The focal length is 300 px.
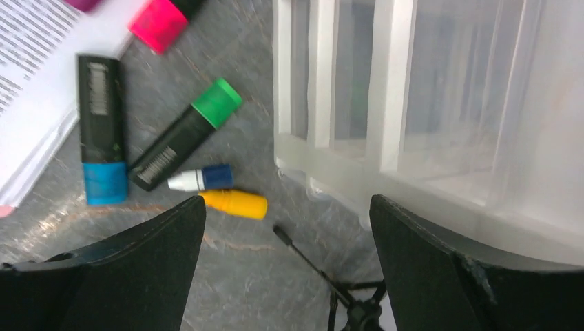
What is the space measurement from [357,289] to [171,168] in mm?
242

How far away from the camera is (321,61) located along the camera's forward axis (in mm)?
178

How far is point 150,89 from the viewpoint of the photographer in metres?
0.225

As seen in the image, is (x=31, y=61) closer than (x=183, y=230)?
No

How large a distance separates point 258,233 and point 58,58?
20.9 centimetres

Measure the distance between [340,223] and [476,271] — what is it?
0.275m

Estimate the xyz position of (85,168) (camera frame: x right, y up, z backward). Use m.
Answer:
(-0.144, -0.001, -0.208)

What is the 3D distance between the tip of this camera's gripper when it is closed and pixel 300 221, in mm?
168

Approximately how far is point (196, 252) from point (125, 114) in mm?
143

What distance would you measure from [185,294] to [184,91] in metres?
0.166

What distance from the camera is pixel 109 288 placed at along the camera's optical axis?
70 millimetres

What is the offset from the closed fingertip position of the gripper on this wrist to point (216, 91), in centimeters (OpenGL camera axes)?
(-5.6, 7.5, -8.3)

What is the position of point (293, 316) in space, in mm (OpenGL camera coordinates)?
(4, -173, -341)

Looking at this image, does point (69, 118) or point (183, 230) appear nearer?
point (183, 230)

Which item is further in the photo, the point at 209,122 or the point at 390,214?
the point at 209,122

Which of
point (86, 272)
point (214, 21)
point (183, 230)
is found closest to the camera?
point (86, 272)

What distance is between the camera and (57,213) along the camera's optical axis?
0.219m

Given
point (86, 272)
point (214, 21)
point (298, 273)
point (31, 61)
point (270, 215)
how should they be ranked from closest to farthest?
point (86, 272), point (31, 61), point (214, 21), point (270, 215), point (298, 273)

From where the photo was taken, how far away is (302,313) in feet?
1.131

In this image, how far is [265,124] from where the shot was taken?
10.64 inches

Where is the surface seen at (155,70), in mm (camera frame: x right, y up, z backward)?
(-102, 72, -224)

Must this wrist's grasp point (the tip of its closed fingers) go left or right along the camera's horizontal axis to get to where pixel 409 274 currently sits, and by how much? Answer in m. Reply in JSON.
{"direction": "right", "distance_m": 0.042}

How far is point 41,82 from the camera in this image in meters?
0.193

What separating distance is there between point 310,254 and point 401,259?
9.13 inches

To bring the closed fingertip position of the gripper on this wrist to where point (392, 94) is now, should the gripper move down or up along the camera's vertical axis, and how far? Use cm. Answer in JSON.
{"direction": "up", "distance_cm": 5.0}

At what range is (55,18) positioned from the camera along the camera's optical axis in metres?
0.187

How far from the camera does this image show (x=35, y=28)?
185mm
